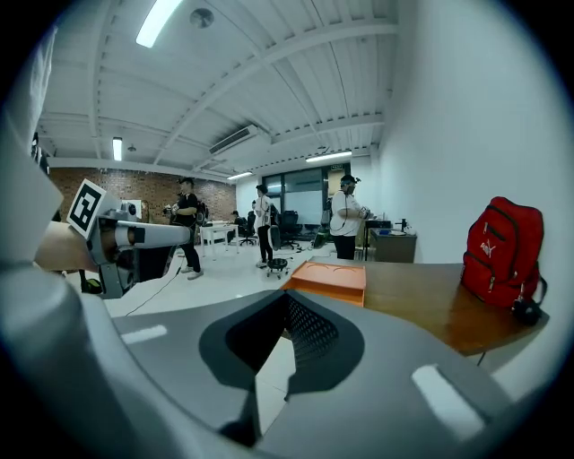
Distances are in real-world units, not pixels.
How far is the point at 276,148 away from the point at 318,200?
6.540 feet

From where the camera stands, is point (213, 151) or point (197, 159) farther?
point (197, 159)

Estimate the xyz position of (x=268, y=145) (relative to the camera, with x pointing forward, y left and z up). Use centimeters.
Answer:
(271.0, 43.2, 176.4)

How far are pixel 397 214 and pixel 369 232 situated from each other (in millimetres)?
629

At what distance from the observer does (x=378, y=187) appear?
9.544ft

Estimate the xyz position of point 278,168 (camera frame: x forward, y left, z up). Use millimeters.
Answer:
(4489, 341, 2013)

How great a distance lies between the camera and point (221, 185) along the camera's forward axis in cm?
503.7

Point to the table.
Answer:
[421, 300]

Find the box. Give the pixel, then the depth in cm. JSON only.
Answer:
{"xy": [330, 277], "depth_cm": 42.9}

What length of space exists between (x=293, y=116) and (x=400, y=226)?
258.6 centimetres

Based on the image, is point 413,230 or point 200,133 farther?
point 200,133

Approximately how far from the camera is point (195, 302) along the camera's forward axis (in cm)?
136.4

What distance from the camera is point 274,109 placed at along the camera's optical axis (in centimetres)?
195.0

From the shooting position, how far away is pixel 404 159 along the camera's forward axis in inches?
51.75

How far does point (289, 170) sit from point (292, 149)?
1.05 meters

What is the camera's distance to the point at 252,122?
226.6cm

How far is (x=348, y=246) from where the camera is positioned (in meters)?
1.69

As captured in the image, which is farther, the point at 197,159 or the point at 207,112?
the point at 197,159

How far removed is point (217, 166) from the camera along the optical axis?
3.84 metres
